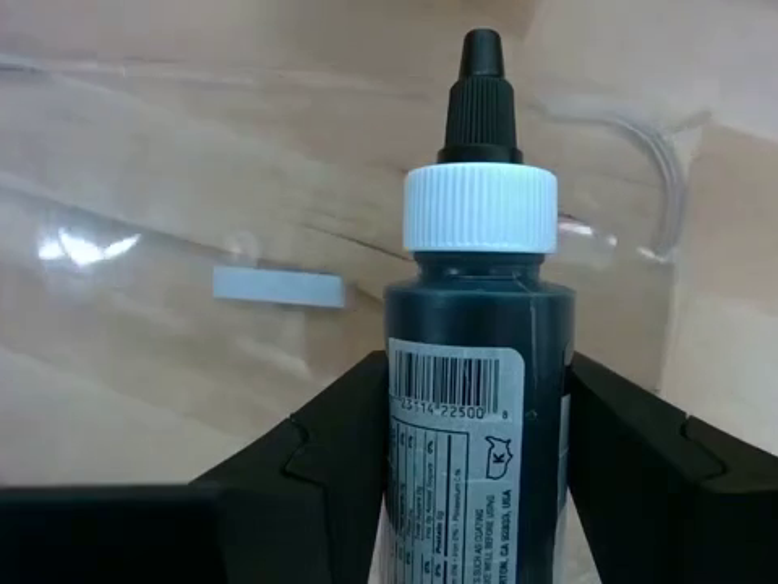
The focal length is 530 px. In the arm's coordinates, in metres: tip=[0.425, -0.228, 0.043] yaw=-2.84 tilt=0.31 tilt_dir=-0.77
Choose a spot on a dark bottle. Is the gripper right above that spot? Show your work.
Dark bottle: at (480, 404)
Going straight down, the gripper lands at: (482, 381)
Gap right in the picture ~ 0.000 m
Gap up in the picture ~ 0.001 m
Picture right, in the arm's axes = (cos(yaw), sin(yaw)) = (cos(-2.84), sin(-2.84)) = (-0.955, -0.297)
Picture up, in the arm's axes = (-sin(yaw), cos(yaw)) = (0.297, -0.955)
Move = gap right * picture right + gap up * picture up = 0.000 * (-0.955, -0.297) + 0.001 * (0.297, -0.955) = (0.000, -0.001) m
Goal = tip + move = (0.425, -0.228) + (0.000, -0.001) = (0.425, -0.229) m
Distance to move = sqrt(0.000**2 + (-0.001)**2) = 0.001 m
Lined up (within 0.02 m)? 0.001 < 0.02, so yes
